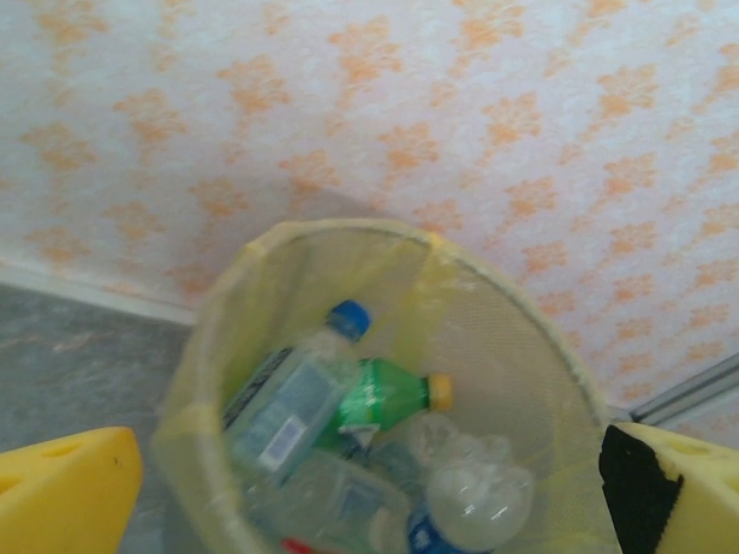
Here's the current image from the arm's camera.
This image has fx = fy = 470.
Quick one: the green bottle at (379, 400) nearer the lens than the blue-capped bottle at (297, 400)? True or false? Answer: false
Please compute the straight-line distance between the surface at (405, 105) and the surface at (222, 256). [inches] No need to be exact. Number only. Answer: 10
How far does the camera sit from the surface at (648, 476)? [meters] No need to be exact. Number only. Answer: 0.08
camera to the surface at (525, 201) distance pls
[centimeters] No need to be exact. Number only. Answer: 48
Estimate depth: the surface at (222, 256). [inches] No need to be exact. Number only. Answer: 20
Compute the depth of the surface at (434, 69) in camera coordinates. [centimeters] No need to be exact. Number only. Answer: 38
